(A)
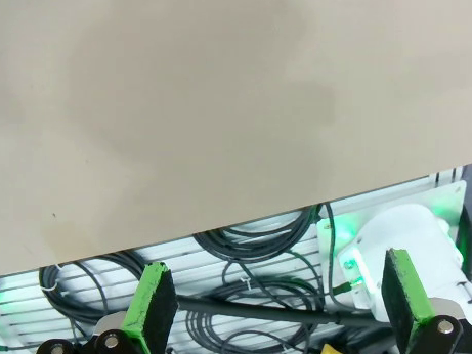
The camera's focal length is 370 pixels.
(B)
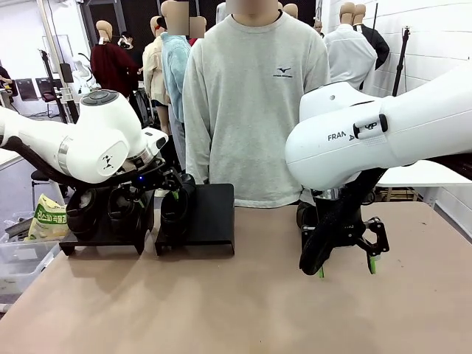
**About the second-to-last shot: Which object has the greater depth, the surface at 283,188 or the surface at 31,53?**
surface at 283,188

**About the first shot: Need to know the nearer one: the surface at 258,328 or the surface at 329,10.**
surface at 329,10

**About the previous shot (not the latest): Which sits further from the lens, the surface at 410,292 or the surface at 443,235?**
surface at 443,235

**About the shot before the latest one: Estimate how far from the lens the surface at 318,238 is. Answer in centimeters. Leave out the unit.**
52.1

